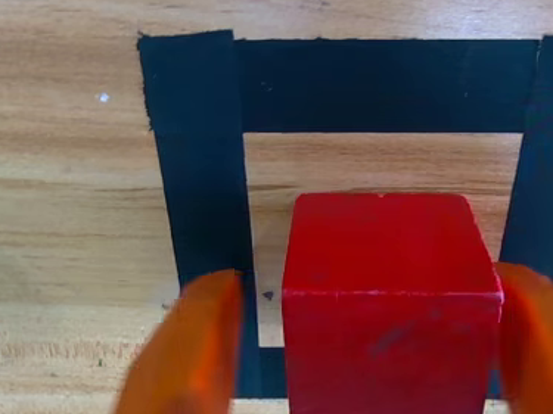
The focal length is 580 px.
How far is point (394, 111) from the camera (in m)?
0.126
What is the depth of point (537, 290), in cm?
12.3
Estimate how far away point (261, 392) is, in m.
0.172
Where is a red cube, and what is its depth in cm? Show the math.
Pixel: (388, 313)
Edges: (283, 316), (500, 316)
Apparent size = 500 - 283 = 217 px
Real size ≈ 3.9 cm
Depth = focal length × real size / apparent size = 580 × 3.9 / 217 = 10.4 cm
